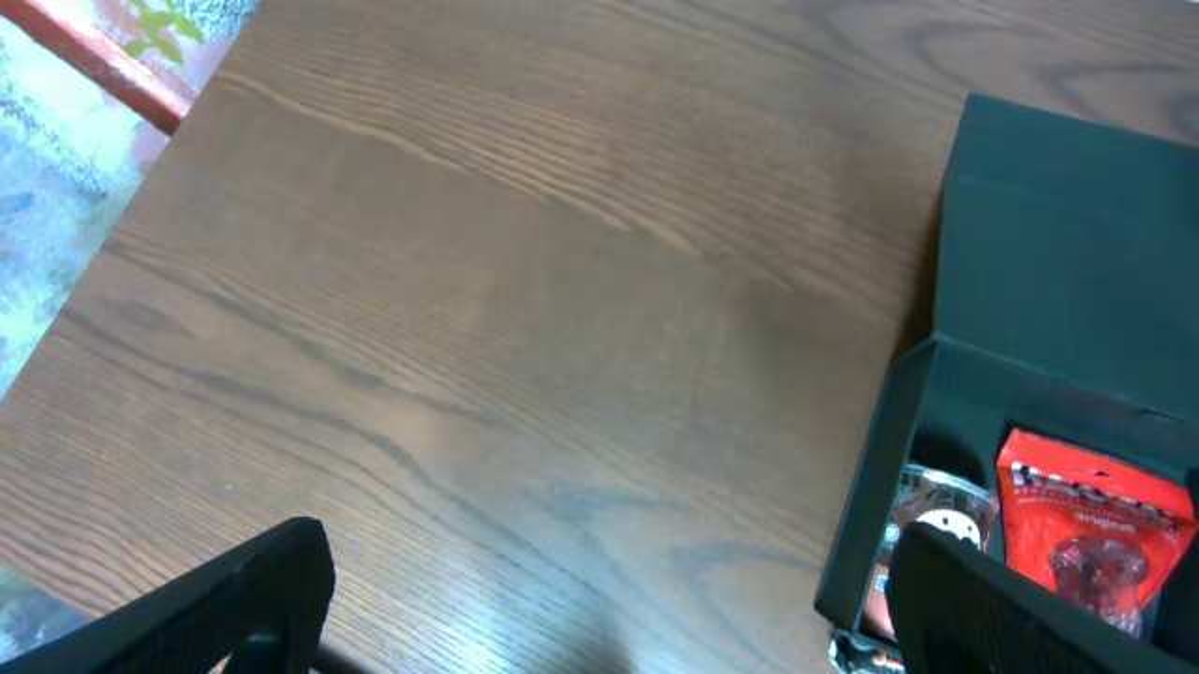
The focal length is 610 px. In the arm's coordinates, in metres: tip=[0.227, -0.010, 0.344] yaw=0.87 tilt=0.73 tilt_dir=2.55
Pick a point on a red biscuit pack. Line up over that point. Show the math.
Red biscuit pack: pixel (1096, 517)
Spot straight below the gripper: (647, 515)
Gap right in the image: about 0.276 m
Gap up in the image: about 0.000 m
Image right, in the arm's axes = (cos(yaw), sin(yaw)) = (cos(0.87), sin(0.87)) = (0.645, 0.764)
Image up, in the arm's axes = (-sin(yaw), cos(yaw)) = (-0.764, 0.645)
Move = gap right * image right + gap up * image up = 0.276 * (0.645, 0.764) + 0.000 * (-0.764, 0.645) = (0.178, 0.211) m
New position = tip + move = (0.227, -0.010) + (0.178, 0.211) = (0.405, 0.201) m
Distance to move = sqrt(0.178^2 + 0.211^2) = 0.276 m
Lined up before the move (within 0.02 m)? 0.276 >= 0.02, so no
